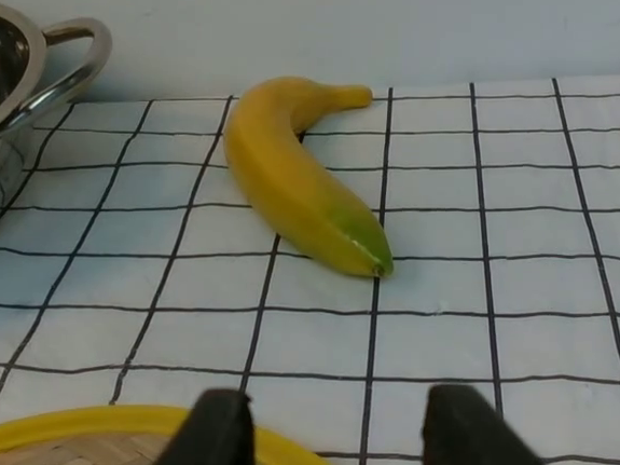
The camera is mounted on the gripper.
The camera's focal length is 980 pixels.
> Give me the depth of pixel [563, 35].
about 22 inches
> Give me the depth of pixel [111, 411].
about 14 inches
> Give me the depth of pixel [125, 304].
about 17 inches
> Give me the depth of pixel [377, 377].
about 15 inches
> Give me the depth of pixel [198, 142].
about 21 inches
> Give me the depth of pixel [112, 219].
about 19 inches
